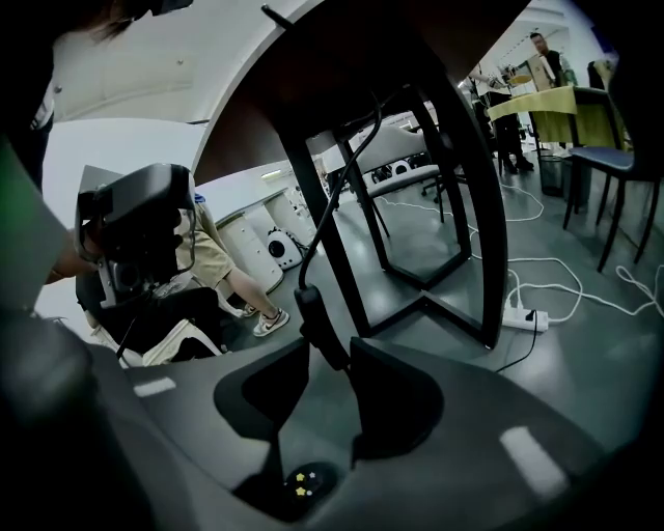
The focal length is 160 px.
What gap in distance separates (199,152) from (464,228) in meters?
0.89

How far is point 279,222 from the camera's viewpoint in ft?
5.54

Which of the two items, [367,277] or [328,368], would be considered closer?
[328,368]

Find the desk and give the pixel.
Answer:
(363, 61)

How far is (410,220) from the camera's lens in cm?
125.2

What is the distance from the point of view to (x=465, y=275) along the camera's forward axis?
0.57m

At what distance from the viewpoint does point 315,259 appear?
5.051ft

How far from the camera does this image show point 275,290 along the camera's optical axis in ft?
4.59

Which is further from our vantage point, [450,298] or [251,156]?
[450,298]

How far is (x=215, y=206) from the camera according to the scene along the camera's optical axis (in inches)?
58.31

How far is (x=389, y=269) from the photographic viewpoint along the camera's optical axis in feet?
2.71

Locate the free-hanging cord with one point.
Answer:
(349, 165)

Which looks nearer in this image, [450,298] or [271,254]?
[450,298]

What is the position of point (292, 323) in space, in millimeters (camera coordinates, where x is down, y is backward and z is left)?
(371, -917, 219)

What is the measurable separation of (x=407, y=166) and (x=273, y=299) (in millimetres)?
2523

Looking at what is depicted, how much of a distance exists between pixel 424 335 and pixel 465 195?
1.48m

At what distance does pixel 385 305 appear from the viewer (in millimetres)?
686

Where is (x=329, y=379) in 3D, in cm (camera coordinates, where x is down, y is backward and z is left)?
(44.0, -51.4, -0.6)

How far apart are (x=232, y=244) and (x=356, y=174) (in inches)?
42.45
